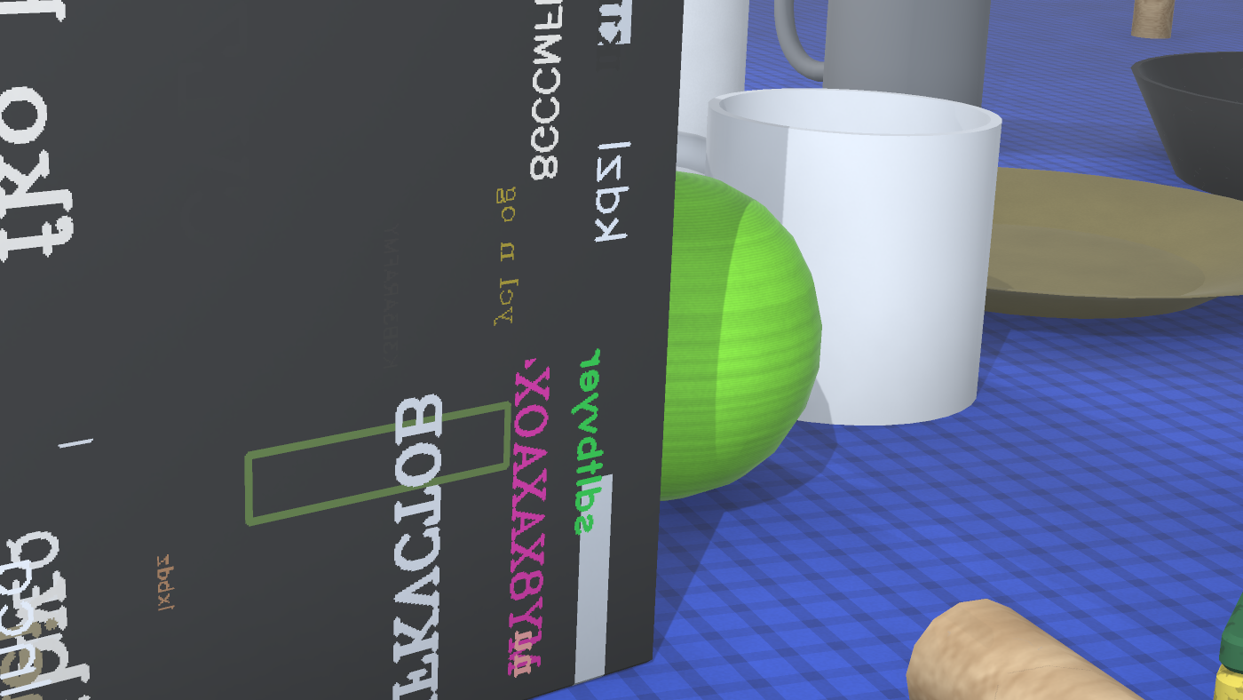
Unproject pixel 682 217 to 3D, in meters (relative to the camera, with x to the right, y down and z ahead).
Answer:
(0.013, -0.029, 0.431)

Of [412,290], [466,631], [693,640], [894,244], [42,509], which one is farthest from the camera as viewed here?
[894,244]

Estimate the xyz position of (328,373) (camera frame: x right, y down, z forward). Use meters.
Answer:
(-0.046, 0.004, 0.314)

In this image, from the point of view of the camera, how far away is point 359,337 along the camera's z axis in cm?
31.6

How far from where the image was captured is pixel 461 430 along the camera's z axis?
1.094 feet

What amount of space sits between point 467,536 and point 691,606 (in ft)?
0.255

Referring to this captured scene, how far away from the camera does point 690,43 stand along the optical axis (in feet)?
2.645

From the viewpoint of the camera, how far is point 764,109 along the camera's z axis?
22.41 inches

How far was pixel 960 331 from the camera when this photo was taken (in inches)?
20.82

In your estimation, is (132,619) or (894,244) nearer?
(132,619)

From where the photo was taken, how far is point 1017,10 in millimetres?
1578

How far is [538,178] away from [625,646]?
94mm

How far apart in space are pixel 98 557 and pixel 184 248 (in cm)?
4.8

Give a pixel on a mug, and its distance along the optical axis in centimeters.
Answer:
(873, 234), 50.9 centimeters

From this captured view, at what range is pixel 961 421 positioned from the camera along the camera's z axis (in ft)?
1.738

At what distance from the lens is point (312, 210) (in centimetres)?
30.5

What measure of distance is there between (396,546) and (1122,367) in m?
0.318

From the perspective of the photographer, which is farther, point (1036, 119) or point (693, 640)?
point (1036, 119)
